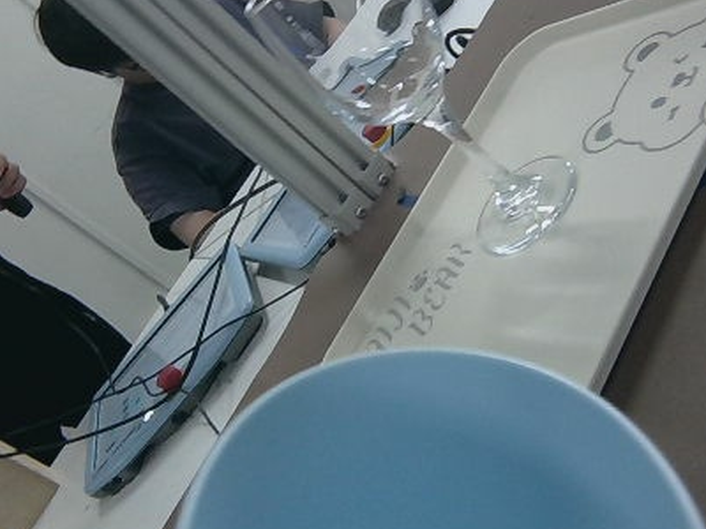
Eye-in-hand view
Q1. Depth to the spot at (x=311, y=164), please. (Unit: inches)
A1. Along the camera's viewing axis, the spot at (x=311, y=164) is 24.2 inches out.

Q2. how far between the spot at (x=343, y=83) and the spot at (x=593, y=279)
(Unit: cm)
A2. The distance from the spot at (x=343, y=83) to the spot at (x=593, y=279) is 15.3 centimeters.

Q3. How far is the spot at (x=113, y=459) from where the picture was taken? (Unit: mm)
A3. The distance from the camera to the spot at (x=113, y=459) is 986 millimeters.

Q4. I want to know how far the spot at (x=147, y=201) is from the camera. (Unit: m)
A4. Measured from the camera, the spot at (x=147, y=201) is 1.542 meters away.

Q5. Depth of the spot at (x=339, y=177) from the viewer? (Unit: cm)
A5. The camera is separated from the spot at (x=339, y=177) by 62.5 centimeters.

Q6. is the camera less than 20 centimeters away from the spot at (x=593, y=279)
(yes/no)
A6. no

